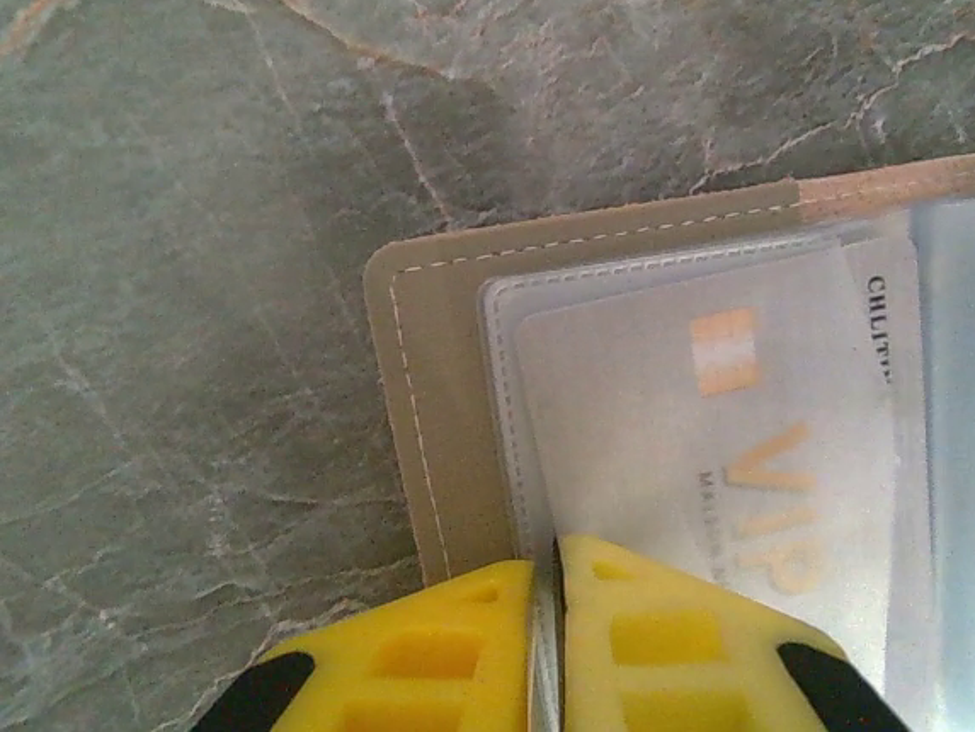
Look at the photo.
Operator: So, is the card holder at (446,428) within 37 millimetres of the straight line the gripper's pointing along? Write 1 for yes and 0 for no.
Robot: 1
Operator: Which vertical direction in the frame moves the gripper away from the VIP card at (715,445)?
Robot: down
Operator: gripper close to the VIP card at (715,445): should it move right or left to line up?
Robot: right
